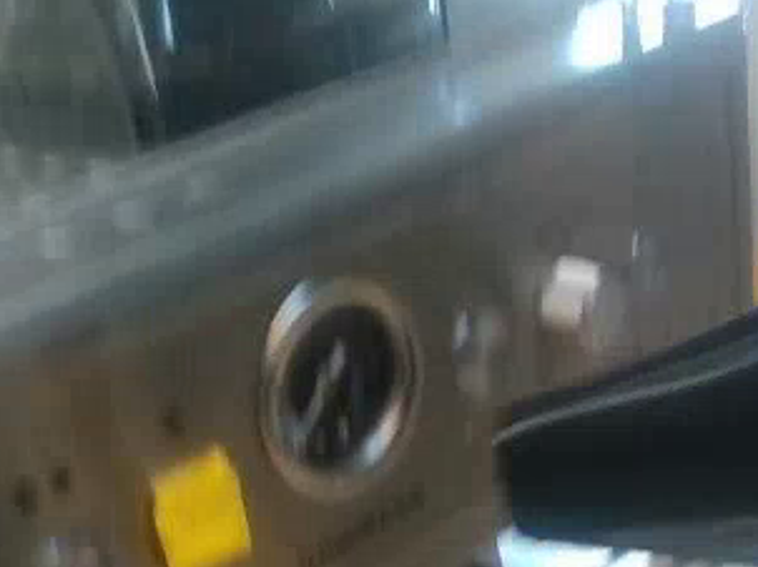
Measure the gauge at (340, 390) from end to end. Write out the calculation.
Physical size ≈ 4.5 cm
Endpoints: (340, 282), (340, 492)
Size in pixels = 492 − 282 = 210 px
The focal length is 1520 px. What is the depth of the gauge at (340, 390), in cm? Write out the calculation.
Distance = focal length × physical size ÷ size in pixels = 1520 × 4.5 ÷ 210 = 32.6 cm
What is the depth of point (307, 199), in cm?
30.6
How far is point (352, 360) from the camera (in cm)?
32.1
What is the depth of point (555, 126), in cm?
34.7
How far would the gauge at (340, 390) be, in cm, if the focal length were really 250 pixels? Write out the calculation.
Distance = focal length × physical size ÷ size in pixels = 250 × 4.5 ÷ 210 = 5.4 cm
